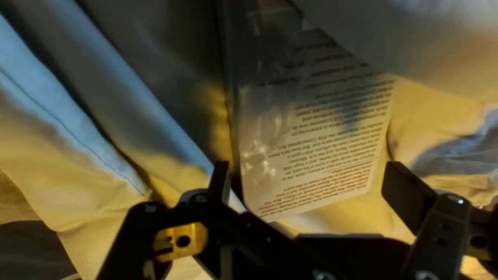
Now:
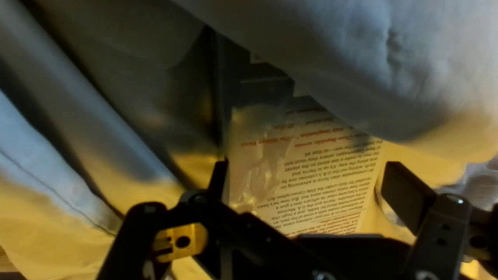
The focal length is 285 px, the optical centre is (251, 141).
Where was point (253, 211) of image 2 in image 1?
[265, 161]
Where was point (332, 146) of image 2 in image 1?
[342, 86]
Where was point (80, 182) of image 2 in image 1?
[87, 120]
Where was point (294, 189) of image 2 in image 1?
[305, 136]
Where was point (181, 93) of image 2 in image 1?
[183, 26]
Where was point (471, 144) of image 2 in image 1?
[490, 73]
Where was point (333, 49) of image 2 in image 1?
out of view
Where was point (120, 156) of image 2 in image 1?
[125, 94]
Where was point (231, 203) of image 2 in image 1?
[240, 149]
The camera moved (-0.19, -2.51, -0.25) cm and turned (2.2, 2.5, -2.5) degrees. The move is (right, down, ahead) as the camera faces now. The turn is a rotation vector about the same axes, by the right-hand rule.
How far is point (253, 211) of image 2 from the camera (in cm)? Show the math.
In image 1: (265, 161)
Lens distortion: small
Without the rotation = (265, 161) rotated by (-2.2, -2.5, 2.5) degrees = (251, 172)
Shift in y = 172 − 211 = -39 px
Pixels from centre = 172 − 141 = 31 px
Depth = (focal length × move down − pixels from centre × move ahead) / shift = (285 × (-2.51) − 31 × (-0.25)) / (-39) = (-715.35 − (-7.75)) / (-39) = -707.6 / (-39) = 18.1 cm
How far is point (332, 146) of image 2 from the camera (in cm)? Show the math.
In image 1: (342, 86)
Lens distortion: small
Without the rotation = (342, 86) rotated by (-2.2, -2.5, 2.5) degrees = (330, 102)
Shift in y = 102 − 146 = -44 px
Pixels from centre = 102 − 141 = -39 px
Depth = (focal length × move down − pixels from centre × move ahead) / shift = (285 × (-2.51) − (-39) × (-0.25)) / (-44) = (-715.35 − 9.75) / (-44) = -725.1 / (-44) = 16.5 cm
